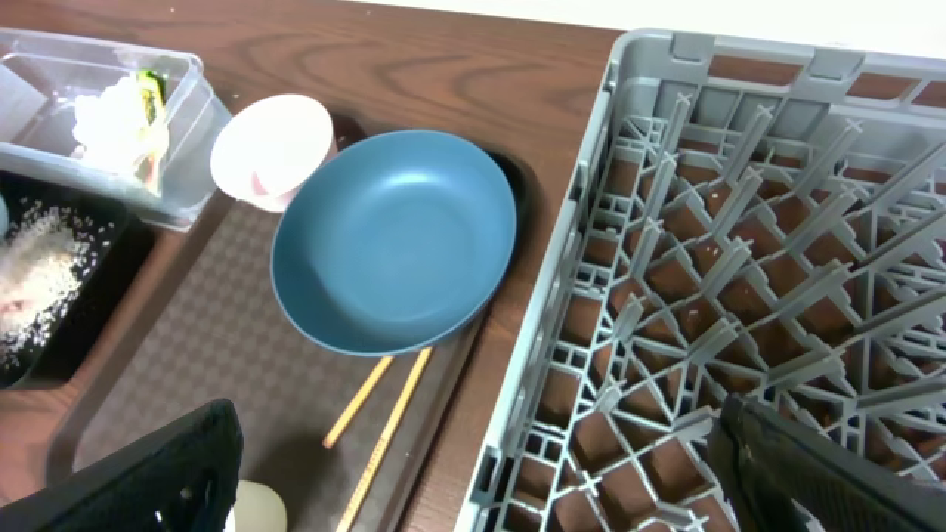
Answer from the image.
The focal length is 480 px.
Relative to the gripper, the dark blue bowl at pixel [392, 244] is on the left.
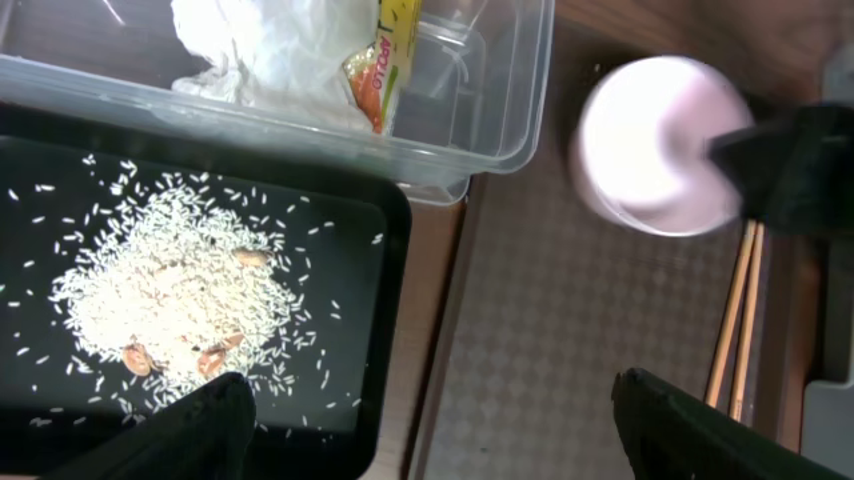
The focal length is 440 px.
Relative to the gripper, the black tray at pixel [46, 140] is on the left.
